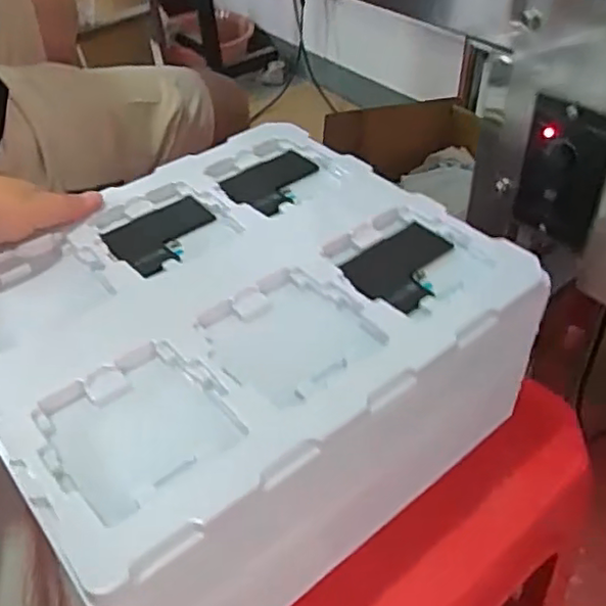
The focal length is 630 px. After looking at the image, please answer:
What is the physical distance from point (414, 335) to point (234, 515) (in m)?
0.142

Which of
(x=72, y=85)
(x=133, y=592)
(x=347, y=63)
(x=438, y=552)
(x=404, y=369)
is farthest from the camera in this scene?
(x=347, y=63)

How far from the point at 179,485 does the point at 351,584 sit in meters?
0.162

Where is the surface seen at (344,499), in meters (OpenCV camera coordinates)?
(0.024, 0.112, 0.357)

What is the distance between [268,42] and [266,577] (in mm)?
1977

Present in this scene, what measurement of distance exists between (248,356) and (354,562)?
16.0 centimetres

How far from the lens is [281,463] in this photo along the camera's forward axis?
300mm

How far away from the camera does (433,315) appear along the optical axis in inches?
14.75

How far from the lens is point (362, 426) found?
32.6 cm

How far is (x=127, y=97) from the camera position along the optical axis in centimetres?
76.4

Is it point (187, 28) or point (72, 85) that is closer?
point (72, 85)

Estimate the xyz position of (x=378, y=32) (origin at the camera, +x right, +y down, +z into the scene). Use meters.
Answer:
(0.204, -0.731, 1.741)

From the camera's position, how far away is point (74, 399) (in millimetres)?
344

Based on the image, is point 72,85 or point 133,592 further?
point 72,85

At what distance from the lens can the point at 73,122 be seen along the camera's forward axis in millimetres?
751

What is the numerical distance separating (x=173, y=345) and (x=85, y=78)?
51.6 cm

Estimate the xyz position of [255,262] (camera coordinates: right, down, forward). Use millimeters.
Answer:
(-31, -26, 412)

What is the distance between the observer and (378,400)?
1.079 ft

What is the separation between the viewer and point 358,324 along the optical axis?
14.71 inches

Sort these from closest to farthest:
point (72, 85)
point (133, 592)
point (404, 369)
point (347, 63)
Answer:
point (133, 592)
point (404, 369)
point (72, 85)
point (347, 63)

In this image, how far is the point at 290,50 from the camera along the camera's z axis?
195.6 cm

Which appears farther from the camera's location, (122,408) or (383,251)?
(383,251)

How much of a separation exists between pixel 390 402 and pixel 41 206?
26.0cm
